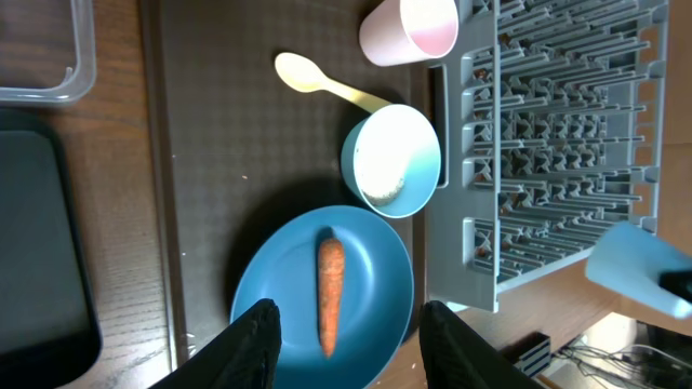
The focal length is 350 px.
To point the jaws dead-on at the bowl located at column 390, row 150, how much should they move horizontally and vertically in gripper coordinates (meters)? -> 0.049 m to the right, 0.061 m down
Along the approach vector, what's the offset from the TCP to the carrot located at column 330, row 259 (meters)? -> 0.223 m
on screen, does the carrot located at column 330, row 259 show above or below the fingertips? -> above
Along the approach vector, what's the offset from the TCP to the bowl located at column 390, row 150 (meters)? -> 0.320 m
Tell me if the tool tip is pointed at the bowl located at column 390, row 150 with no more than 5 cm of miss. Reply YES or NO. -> NO
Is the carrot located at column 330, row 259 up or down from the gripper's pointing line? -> down
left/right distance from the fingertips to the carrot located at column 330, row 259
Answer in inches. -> 0.7 in to the left
